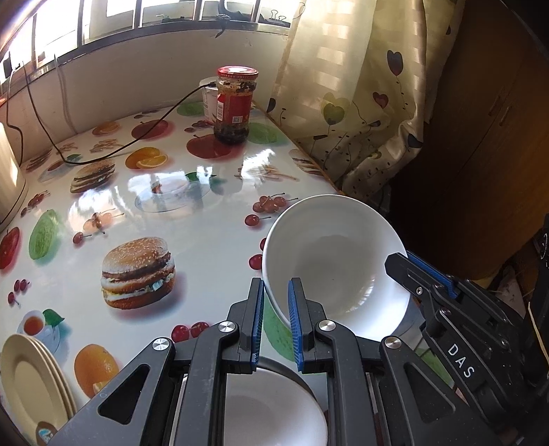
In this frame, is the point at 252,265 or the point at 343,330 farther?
the point at 252,265

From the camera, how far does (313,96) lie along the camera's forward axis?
0.417m

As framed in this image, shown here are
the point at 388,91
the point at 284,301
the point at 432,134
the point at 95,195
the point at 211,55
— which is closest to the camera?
the point at 284,301

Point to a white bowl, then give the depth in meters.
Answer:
[330, 260], 0.159 meters

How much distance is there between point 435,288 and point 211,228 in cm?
23.1

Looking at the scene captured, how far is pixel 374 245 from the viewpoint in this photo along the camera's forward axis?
0.515ft

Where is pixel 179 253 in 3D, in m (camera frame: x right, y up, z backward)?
(-0.105, -0.033, -0.220)

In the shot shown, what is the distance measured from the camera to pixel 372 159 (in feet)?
1.549

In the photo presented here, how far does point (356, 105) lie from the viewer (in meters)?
0.436

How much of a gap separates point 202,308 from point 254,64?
21.94 inches

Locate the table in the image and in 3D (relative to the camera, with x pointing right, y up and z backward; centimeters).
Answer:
(212, 219), at (-7.6, 0.4, -25.6)

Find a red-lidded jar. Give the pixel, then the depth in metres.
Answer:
(235, 104), 0.300 metres

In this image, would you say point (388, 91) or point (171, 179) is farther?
point (388, 91)

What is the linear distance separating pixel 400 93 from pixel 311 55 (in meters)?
0.228

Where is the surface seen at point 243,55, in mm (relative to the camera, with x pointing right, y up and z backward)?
(-75, 421, -411)

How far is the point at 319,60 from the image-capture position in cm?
35.6

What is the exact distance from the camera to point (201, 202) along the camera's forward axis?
26.9 centimetres

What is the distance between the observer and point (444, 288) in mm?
103

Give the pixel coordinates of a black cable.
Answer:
(100, 158)

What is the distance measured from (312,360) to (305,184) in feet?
0.939

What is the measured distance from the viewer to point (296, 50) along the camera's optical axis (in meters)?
0.365

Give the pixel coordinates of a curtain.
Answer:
(344, 83)
